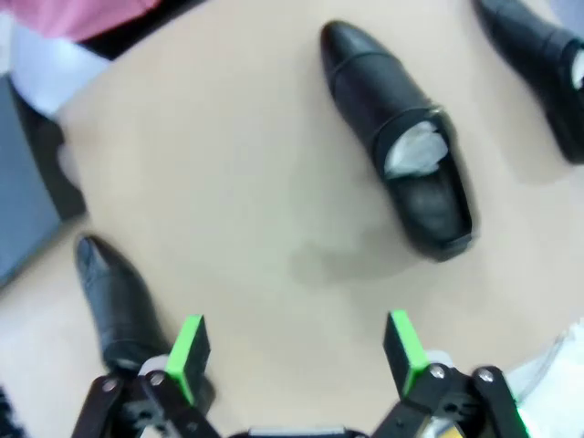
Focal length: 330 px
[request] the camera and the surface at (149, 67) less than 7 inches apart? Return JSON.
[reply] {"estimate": false}
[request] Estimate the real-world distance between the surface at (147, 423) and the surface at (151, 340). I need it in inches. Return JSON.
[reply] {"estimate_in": 10.8}
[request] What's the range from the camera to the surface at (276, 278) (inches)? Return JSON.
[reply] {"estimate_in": 14.2}
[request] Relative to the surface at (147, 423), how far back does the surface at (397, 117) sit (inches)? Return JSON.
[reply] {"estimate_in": 6.5}
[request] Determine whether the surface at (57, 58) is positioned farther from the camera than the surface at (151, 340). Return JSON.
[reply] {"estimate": true}
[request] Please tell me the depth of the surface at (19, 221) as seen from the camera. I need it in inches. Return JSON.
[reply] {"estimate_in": 13.6}
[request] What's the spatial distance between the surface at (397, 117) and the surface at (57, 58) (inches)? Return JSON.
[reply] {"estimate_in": 85.0}
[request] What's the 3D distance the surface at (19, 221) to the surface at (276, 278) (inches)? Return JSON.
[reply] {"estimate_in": 14.4}
